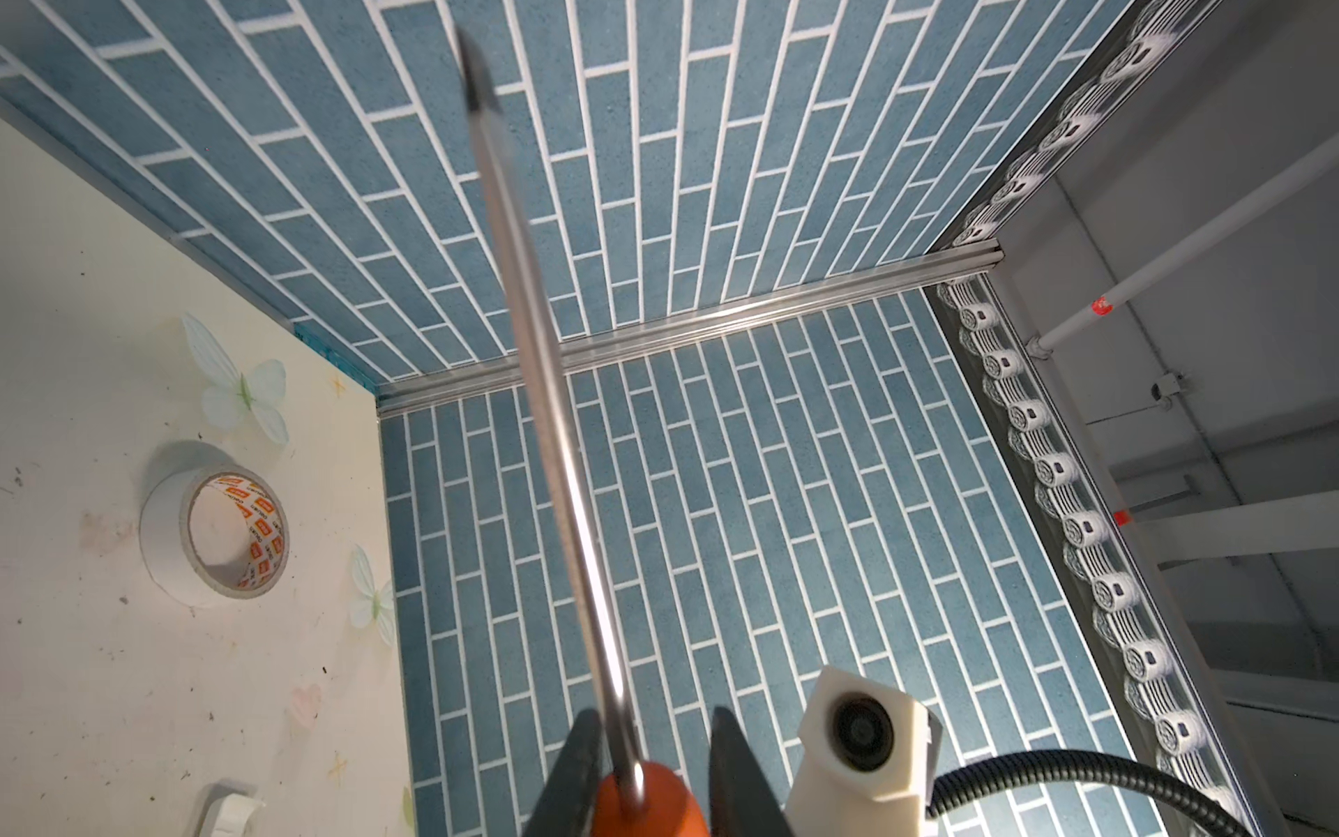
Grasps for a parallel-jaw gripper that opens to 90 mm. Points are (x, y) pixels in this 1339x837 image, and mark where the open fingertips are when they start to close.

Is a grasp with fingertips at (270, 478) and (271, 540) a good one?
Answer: No

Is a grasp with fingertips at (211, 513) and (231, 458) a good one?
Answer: Yes

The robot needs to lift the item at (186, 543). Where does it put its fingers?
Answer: [[191, 457], [204, 504]]

